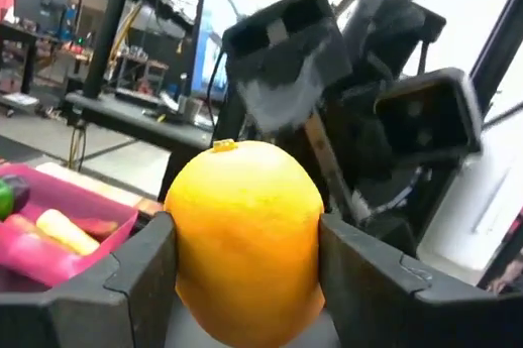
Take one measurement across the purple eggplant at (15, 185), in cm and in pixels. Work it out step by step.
Physical span ≈ 5.9 cm
Edges: (12, 174), (23, 207)
Span in pixels = √((23 - 12)² + (207 - 174)²) = 35 px
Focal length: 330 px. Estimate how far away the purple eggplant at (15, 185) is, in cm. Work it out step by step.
Depth = focal length · physical span / span in pixels = 330 · 5.9 / 35 = 55.6 cm
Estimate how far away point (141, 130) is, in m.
0.985
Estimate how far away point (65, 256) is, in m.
0.428
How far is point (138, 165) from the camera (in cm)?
361.1
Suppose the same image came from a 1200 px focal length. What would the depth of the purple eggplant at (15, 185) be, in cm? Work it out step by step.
Depth = focal length · physical span / span in pixels = 1200 · 5.9 / 35 = 202.3 cm
